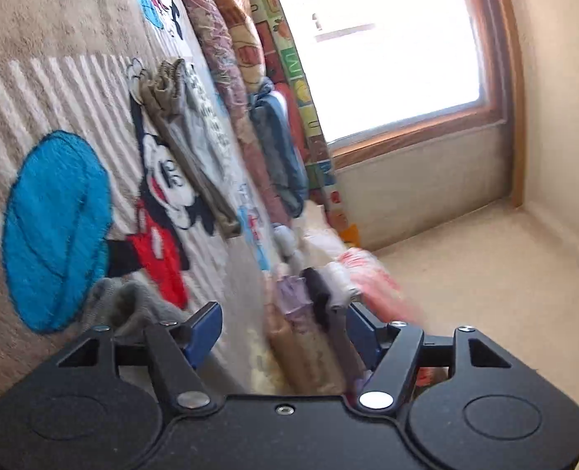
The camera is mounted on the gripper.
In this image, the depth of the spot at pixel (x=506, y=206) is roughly 2.14 m.
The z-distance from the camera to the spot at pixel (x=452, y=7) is 1.41 m.
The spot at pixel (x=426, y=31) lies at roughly 1.52 m from the camera.
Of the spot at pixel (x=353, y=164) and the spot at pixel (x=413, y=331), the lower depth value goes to the spot at pixel (x=413, y=331).
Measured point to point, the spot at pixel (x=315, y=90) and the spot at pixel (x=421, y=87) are 0.74 m apart.
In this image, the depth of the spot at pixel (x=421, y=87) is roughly 1.76 m.
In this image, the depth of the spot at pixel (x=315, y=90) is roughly 1.68 m.
